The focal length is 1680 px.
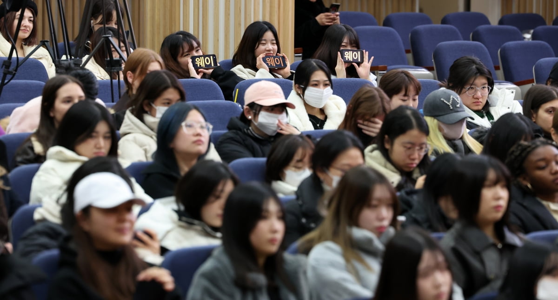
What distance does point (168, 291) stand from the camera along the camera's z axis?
3904mm

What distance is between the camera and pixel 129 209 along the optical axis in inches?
163

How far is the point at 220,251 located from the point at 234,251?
4 centimetres

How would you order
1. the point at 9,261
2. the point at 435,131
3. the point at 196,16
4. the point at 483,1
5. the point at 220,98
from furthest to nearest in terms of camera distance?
the point at 483,1 → the point at 196,16 → the point at 220,98 → the point at 435,131 → the point at 9,261

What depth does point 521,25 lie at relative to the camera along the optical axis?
1662 cm

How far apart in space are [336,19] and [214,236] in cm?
722

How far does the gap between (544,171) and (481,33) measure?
27.6 ft

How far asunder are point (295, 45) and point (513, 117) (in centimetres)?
606

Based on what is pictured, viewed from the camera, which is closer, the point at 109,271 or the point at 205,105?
the point at 109,271

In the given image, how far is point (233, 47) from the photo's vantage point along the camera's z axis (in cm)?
1123

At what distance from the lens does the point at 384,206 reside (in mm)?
4488

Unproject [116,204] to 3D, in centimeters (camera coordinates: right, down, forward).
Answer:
(-39, 13, 402)

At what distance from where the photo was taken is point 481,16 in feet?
53.0

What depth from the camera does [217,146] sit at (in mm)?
6973

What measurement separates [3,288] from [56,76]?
2889 mm

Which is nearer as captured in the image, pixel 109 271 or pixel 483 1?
pixel 109 271

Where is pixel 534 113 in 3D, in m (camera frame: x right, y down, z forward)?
(1.27, -0.18, 8.35)

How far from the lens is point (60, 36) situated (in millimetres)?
14461

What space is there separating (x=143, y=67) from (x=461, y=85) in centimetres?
185

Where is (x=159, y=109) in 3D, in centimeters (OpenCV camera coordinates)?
(-49, -17, 686)

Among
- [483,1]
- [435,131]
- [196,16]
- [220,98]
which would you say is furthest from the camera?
[483,1]

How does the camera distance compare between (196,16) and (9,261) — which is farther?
(196,16)

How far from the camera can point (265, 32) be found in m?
9.98
